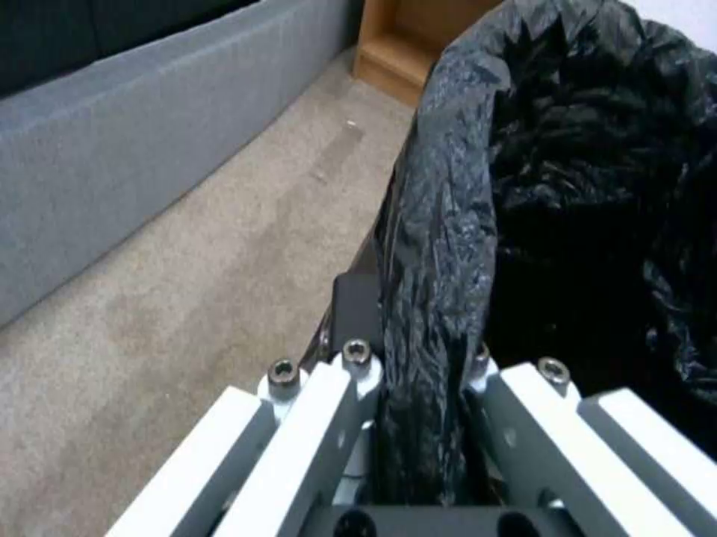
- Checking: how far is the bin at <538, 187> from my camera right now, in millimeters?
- roughly 186 millimeters
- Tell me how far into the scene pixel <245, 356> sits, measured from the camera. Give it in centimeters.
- roughly 48.0 centimeters
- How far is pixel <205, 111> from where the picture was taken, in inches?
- roughly 23.0 inches
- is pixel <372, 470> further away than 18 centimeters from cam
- no
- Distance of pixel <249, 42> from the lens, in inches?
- roughly 24.6 inches
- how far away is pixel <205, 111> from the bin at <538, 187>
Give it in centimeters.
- roughly 54.4 centimeters
